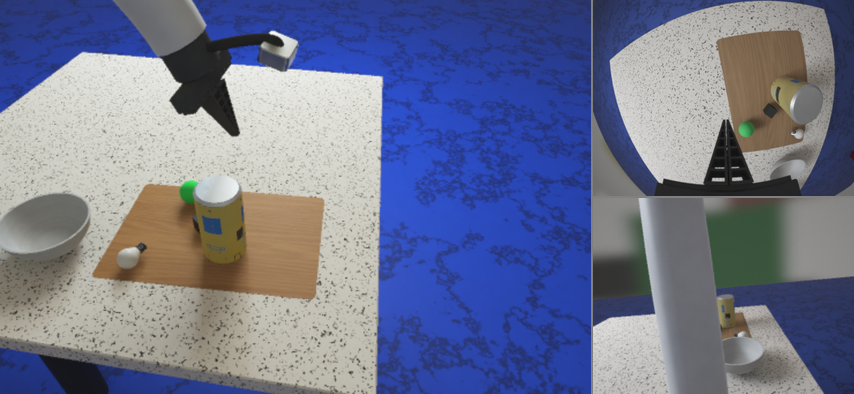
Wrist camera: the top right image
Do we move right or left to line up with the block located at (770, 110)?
Confirmed: right.
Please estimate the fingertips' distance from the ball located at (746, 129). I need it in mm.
Approximately 116 mm.
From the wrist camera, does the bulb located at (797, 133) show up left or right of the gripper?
Looks like right.
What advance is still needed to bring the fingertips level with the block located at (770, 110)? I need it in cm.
Estimated 7.4 cm.
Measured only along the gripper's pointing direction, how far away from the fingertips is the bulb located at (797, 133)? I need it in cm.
About 3.8 cm, forward only.
